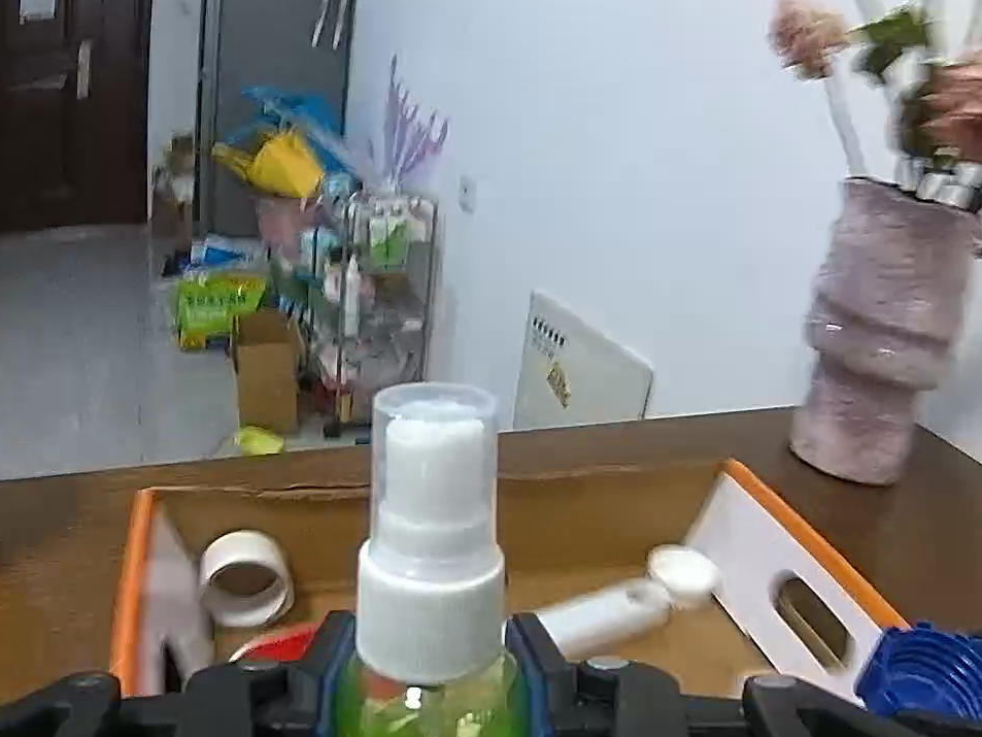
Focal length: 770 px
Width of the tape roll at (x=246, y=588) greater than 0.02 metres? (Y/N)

Y

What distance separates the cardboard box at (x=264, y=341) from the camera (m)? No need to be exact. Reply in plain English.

From where the picture was taken, the cardboard box at (x=264, y=341) is about 2.1 metres away.

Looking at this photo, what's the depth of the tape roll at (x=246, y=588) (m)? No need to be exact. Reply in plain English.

From the lens, the tape roll at (x=246, y=588) is about 0.4 metres away.

